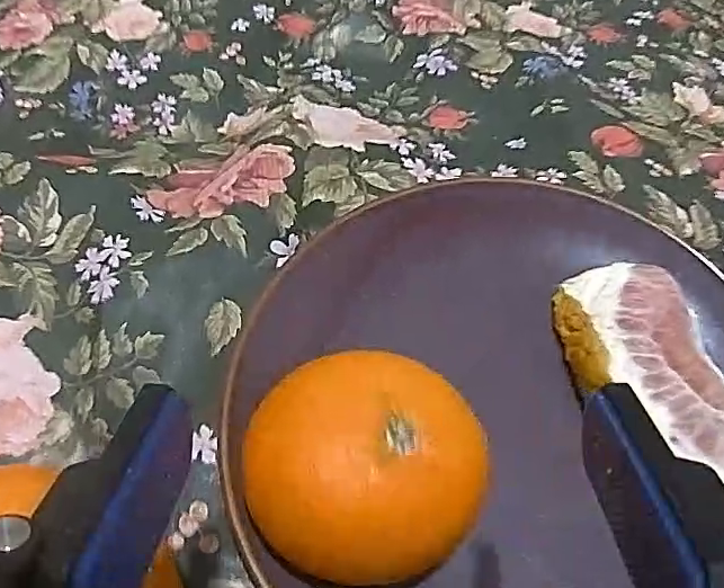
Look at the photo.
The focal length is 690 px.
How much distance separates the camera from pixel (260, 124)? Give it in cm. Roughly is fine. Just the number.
31

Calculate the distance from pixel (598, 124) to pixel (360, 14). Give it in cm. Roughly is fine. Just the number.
16

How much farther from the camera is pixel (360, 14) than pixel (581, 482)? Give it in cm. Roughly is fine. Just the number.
18

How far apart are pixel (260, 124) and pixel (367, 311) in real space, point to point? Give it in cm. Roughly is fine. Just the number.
13

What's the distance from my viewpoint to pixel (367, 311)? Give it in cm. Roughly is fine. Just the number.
23

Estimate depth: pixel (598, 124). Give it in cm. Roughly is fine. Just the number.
31

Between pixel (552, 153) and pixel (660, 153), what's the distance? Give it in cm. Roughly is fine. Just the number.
6

